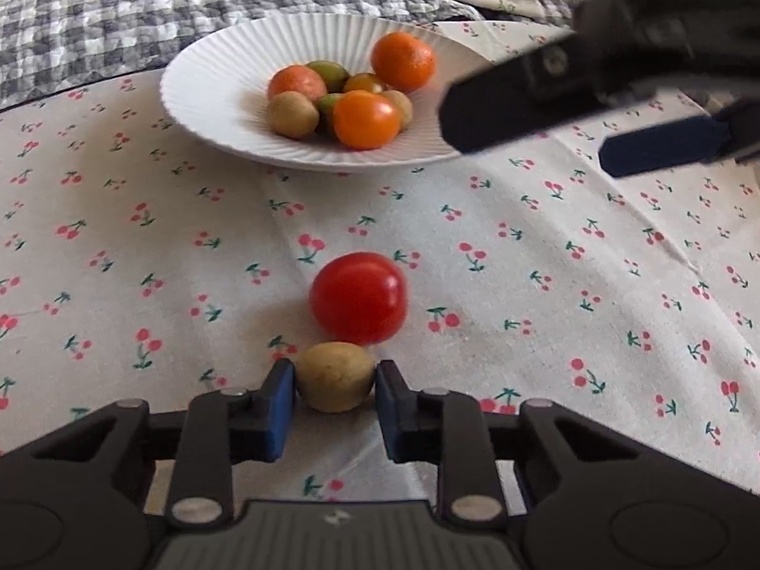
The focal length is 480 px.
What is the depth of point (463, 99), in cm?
10.1
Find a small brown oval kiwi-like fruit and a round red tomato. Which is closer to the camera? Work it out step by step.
Small brown oval kiwi-like fruit: pixel (336, 376), depth ~ 14.4 cm
Round red tomato: pixel (358, 297), depth ~ 17.2 cm
Comparison: 14.4 < 17.2
Closer to the camera: small brown oval kiwi-like fruit
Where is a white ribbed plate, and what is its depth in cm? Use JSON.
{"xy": [215, 98], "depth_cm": 26.7}
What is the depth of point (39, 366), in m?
0.169
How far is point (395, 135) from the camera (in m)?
0.255
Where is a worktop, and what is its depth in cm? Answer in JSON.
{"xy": [87, 277], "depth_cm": 20.3}
